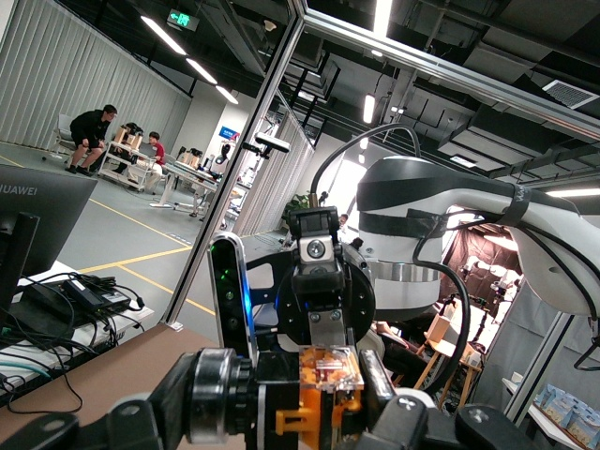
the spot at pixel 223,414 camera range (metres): 0.128
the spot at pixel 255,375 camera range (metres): 0.135
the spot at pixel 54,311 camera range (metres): 1.012
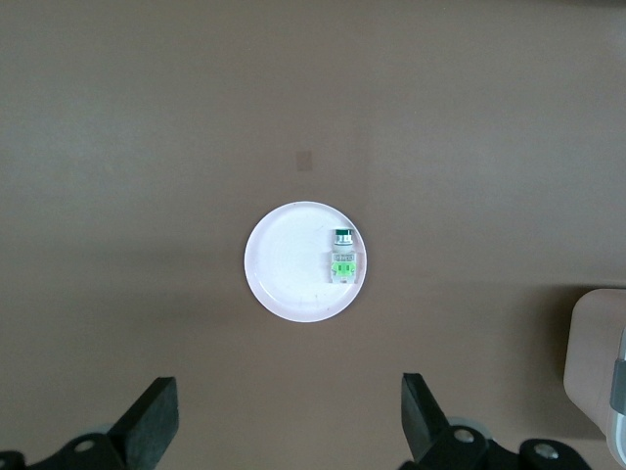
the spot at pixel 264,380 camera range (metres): 0.609
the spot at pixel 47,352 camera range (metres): 0.601
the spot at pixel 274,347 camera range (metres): 0.603
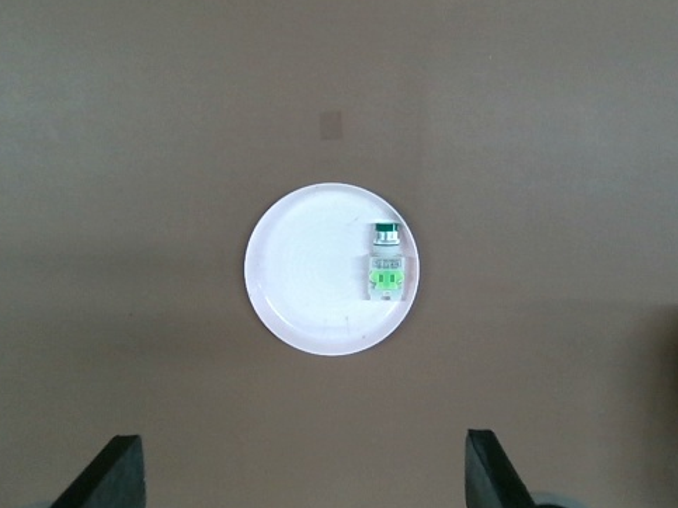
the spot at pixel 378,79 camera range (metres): 0.563
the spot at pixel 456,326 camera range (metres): 0.600
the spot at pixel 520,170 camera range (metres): 0.576
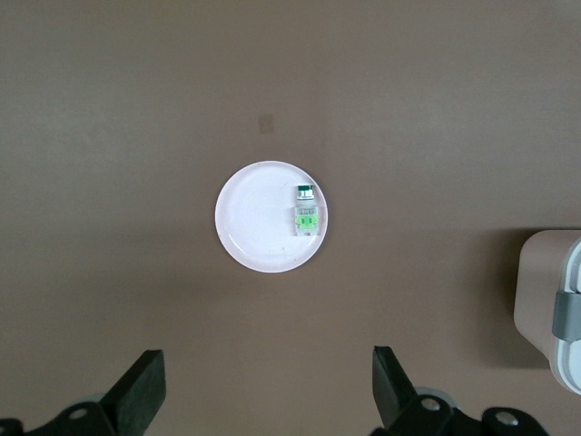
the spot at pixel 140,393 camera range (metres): 0.126
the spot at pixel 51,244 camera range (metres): 0.595
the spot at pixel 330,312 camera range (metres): 0.617
